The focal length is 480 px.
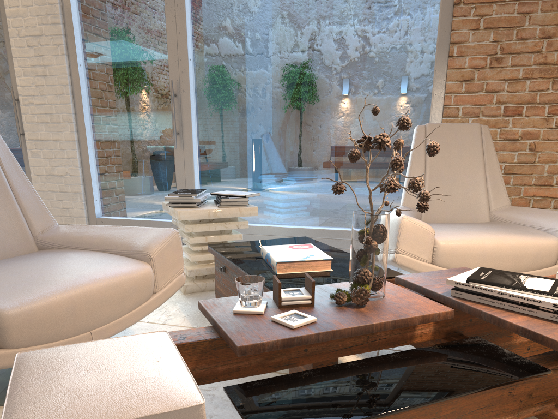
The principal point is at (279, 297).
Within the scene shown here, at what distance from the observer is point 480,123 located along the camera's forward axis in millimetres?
3184

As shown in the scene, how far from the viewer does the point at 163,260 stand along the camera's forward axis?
75.3 inches

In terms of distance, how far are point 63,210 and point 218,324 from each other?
362cm

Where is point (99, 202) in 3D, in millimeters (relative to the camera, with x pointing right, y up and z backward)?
(-1637, 874, -4330)

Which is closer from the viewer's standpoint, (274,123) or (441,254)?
(441,254)

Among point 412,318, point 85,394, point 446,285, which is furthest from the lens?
point 446,285

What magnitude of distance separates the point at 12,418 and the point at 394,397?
0.78 m

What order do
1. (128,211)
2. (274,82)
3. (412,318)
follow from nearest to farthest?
(412,318) < (274,82) < (128,211)

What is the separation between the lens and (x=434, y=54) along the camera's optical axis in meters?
3.23

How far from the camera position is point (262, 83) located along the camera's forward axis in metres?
3.61

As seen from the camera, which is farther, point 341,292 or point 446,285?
point 446,285

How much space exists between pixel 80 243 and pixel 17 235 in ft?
0.89

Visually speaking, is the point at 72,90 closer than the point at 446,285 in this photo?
No

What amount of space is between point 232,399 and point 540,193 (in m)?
2.99

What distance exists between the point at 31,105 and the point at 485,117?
3676mm

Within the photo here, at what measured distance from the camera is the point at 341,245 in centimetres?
374

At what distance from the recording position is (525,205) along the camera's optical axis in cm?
325

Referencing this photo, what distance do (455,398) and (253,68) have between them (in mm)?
3225

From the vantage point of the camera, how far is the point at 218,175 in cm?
393

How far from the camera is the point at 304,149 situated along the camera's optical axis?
12.0 ft

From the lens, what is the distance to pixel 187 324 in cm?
239

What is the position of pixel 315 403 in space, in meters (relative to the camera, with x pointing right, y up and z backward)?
(0.08, -0.24, -1.06)

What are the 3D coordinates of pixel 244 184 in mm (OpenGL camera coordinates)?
(-283, 927, -3885)
